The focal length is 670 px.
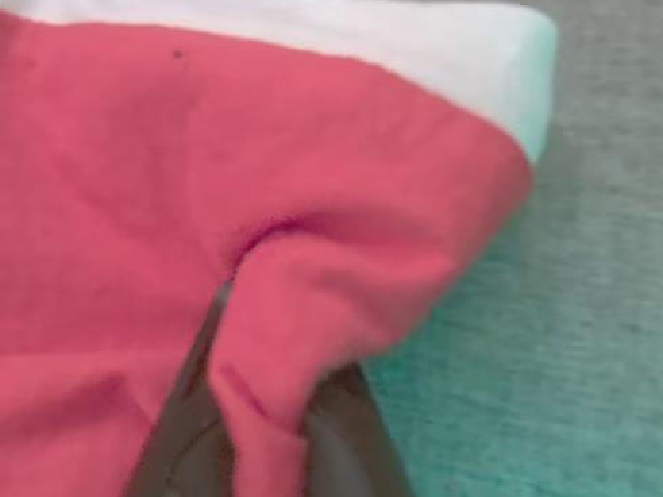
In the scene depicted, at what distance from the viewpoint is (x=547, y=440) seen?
0.095 metres

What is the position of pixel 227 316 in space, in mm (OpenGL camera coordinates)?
(-14, -9, -85)

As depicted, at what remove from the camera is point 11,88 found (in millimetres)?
109

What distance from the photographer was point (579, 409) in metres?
0.096

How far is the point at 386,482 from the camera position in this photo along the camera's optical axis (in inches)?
2.65

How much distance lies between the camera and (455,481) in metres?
0.095

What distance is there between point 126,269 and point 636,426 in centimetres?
7.6

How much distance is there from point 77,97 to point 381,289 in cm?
5.8

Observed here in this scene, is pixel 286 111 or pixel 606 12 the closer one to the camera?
pixel 286 111

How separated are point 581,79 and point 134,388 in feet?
0.280

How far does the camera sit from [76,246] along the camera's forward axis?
10.0 cm

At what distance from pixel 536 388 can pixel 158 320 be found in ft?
0.181

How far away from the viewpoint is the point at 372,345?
0.085 meters

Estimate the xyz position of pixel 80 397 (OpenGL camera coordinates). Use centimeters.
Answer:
(-3.5, -2.1, -8.9)

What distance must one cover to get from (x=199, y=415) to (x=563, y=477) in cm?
5.1

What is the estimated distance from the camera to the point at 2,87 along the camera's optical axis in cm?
10.9

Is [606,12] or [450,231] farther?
[606,12]

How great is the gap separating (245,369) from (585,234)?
5.7cm

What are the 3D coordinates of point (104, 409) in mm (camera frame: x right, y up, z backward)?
(-32, -23, -90)

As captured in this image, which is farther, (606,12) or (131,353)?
(606,12)

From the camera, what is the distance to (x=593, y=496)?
0.092 meters
